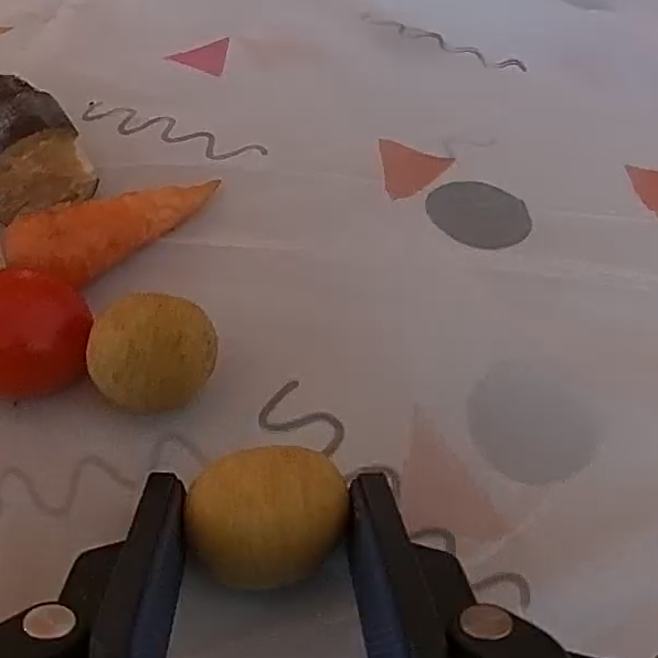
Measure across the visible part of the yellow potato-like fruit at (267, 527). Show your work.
Actual span ≈ 2.4 cm
Edge pixels: (267, 446), (267, 590)
Span in pixels = 590 - 446 = 144 px
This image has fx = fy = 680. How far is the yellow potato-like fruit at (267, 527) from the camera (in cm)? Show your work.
Depth = focal length × actual span / span in pixels = 680 × 2.4 / 144 = 11.3 cm
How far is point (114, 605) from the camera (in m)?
0.081
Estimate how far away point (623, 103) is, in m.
0.213
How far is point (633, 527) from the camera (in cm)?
11.9
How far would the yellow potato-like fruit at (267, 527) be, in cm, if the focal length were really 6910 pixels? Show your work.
Depth = focal length × actual span / span in pixels = 6910 × 2.4 / 144 = 115.2 cm
